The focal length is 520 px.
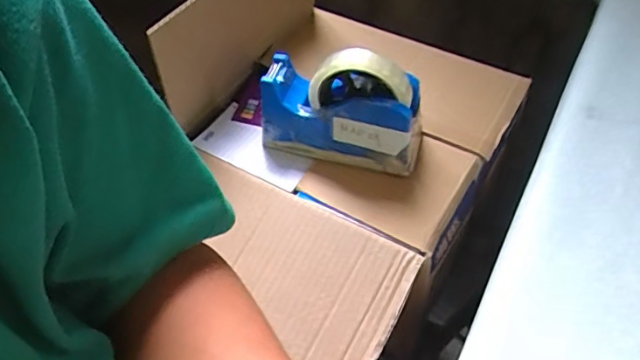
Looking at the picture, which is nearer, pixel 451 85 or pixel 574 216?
pixel 574 216

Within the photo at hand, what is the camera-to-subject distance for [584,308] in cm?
30.5

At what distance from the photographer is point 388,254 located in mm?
475

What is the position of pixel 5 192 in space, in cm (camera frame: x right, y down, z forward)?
(-9.6, 0.4, 15.7)

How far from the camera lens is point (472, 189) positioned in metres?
0.548

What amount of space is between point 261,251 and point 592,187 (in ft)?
0.944

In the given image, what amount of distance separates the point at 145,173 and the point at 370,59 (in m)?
0.272

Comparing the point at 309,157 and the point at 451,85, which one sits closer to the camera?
the point at 309,157

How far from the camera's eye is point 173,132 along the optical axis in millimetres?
260

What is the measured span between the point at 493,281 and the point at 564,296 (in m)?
0.041

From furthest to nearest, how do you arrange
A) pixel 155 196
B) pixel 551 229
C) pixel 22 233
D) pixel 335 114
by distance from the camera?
pixel 335 114
pixel 551 229
pixel 155 196
pixel 22 233

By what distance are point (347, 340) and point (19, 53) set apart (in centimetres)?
35.9

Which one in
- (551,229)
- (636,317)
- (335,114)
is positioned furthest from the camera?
(335,114)

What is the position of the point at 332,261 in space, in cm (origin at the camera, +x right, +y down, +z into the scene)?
(1.2, 7.6, 48.4)

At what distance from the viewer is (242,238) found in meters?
0.508

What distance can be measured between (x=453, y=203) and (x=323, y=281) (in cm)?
14.9

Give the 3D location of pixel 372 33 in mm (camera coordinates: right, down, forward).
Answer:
(70, -193, 684)

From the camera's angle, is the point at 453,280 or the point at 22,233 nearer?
the point at 22,233

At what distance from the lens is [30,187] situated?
163 millimetres

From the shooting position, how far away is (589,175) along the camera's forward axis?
360 millimetres

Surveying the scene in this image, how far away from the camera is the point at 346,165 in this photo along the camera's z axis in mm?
541

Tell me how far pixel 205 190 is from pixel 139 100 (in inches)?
2.42

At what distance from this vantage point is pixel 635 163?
0.375 metres
